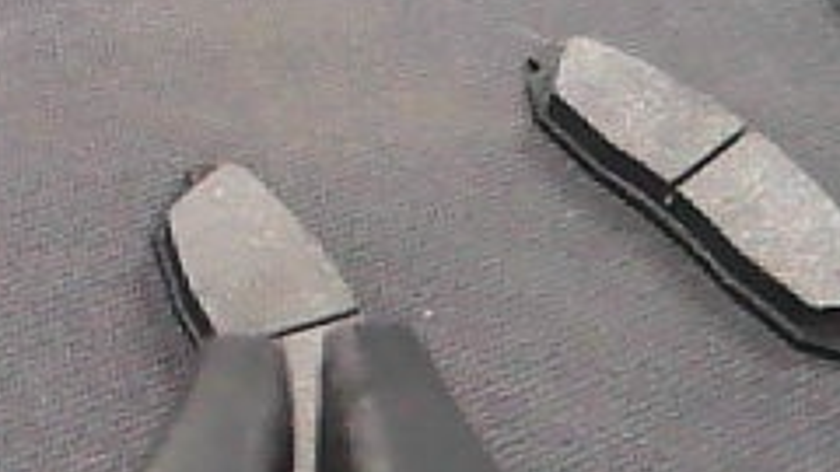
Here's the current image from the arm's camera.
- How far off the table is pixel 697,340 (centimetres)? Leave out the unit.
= 0.0
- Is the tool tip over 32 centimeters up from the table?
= No
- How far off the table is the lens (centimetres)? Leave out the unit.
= 31.3
